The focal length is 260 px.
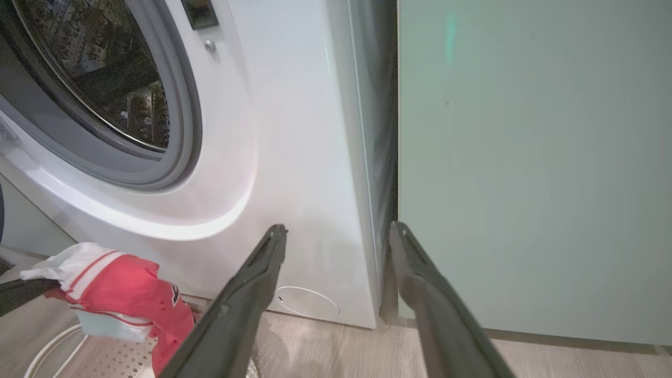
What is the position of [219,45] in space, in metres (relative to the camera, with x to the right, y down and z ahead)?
(-0.088, -0.111, 0.193)

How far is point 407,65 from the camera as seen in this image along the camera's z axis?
161 millimetres

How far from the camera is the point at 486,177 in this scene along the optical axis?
0.199 m

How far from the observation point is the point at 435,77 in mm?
161

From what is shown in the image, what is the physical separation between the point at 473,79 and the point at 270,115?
0.145 m

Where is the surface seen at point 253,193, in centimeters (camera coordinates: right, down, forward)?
(-8.4, 0.3, 26.9)

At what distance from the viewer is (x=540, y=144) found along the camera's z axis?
0.173 meters

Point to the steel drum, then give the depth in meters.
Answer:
(105,79), 0.461 meters

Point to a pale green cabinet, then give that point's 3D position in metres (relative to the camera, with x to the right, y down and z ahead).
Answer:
[525,157], at (0.138, -0.024, 0.182)

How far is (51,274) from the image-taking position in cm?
24.9

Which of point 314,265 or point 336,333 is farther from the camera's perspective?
point 336,333

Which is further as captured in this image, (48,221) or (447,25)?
(48,221)

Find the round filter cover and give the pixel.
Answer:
(307, 301)

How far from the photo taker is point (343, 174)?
0.735 ft

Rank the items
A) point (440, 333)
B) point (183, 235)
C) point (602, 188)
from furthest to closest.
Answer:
1. point (183, 235)
2. point (602, 188)
3. point (440, 333)

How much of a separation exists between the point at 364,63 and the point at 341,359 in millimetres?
448

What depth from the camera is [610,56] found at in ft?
0.433

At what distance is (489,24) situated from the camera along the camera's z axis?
137 mm

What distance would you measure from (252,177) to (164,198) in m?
0.188

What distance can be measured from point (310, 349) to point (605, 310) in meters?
0.417

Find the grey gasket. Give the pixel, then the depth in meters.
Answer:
[184, 105], 0.236 meters
